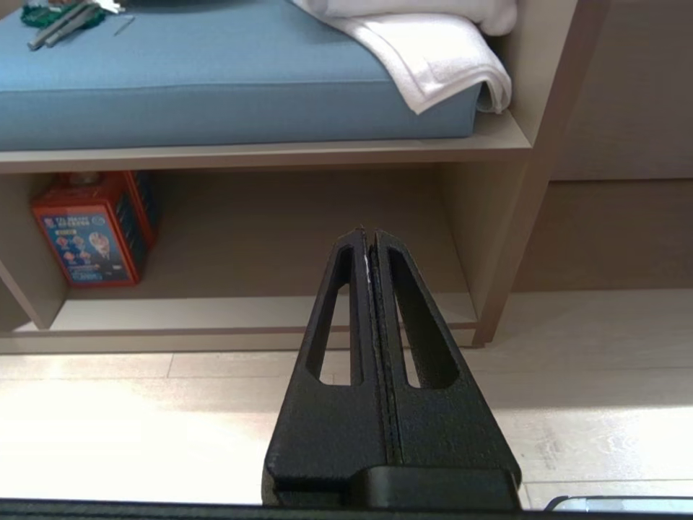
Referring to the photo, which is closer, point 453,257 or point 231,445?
point 231,445

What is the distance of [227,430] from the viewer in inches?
30.34

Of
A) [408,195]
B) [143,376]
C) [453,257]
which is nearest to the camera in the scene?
[143,376]

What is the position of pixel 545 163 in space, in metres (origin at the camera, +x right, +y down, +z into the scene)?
(0.261, -0.127, 0.625)

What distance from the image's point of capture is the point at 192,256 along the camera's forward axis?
0.960m

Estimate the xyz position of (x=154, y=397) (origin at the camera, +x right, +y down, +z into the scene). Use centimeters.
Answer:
(-33.9, 24.3, 81.2)

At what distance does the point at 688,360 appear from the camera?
87.8 centimetres

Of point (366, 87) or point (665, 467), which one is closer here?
point (366, 87)

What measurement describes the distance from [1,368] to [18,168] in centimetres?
46.2

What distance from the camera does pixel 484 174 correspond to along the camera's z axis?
793 mm

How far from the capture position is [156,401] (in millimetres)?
805

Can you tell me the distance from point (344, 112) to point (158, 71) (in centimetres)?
23.6

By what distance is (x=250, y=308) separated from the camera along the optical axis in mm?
867

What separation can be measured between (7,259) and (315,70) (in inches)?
22.47

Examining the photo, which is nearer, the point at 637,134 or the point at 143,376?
the point at 143,376

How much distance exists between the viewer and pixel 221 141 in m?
0.609

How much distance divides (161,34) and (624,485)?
0.945m

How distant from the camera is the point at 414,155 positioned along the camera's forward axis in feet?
2.012

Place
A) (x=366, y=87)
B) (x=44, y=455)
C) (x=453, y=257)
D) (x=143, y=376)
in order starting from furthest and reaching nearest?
(x=453, y=257), (x=143, y=376), (x=44, y=455), (x=366, y=87)

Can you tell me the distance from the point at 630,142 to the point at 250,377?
1.077 metres

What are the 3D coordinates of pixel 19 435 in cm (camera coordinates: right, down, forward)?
(-55.0, 29.4, 75.5)

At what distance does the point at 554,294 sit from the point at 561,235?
198 mm

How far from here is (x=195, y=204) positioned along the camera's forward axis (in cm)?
107.6
